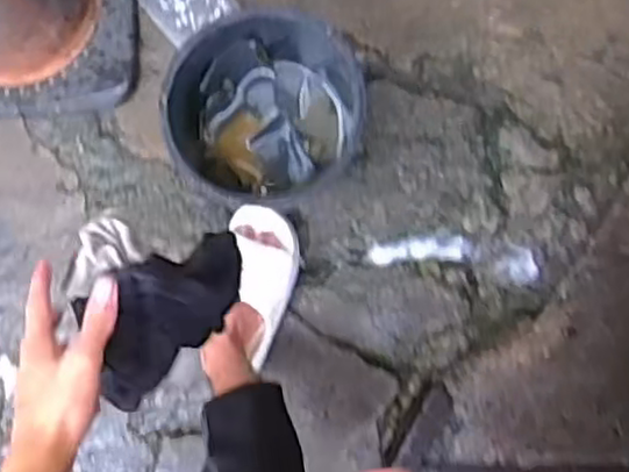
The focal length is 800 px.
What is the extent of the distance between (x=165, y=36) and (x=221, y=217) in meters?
0.314

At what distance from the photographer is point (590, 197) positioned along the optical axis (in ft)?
4.286

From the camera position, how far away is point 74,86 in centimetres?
131.1

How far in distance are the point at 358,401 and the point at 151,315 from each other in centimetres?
69.9

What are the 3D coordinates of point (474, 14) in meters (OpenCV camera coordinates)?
(0.270, -0.373, 1.353)

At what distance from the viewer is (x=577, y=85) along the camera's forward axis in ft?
4.436

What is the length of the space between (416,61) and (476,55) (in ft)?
0.331

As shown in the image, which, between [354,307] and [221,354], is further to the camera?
[354,307]

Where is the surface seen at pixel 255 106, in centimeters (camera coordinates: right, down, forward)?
(-9.5, -20.8, 127.8)

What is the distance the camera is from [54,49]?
4.120 ft

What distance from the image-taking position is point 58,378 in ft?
1.708

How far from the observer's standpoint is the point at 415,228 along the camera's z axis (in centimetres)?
130.8

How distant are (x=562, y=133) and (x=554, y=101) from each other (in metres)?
0.054

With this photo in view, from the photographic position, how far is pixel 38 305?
0.583 metres

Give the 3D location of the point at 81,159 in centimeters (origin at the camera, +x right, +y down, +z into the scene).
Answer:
(-39.3, -12.9, 133.4)

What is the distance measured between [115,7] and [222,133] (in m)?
0.280

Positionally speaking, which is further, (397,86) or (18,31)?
(397,86)

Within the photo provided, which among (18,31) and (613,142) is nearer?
(18,31)

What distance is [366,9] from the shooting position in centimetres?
133.4

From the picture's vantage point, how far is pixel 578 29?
53.59 inches

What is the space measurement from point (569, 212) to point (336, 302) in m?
0.405
